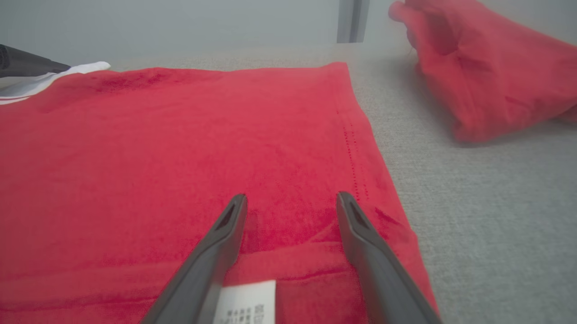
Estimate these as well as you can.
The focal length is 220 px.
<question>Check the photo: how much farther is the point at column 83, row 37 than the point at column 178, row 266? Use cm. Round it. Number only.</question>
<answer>42</answer>
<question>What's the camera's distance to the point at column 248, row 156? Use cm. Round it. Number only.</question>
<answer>14</answer>
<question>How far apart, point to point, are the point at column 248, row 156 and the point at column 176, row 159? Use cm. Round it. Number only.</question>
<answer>5</answer>
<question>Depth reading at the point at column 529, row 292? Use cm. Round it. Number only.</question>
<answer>9</answer>
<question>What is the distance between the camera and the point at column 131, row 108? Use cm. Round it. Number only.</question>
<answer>18</answer>
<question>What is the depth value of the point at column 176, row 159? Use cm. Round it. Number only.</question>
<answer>14</answer>
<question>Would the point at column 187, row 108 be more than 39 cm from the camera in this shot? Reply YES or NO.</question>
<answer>NO</answer>
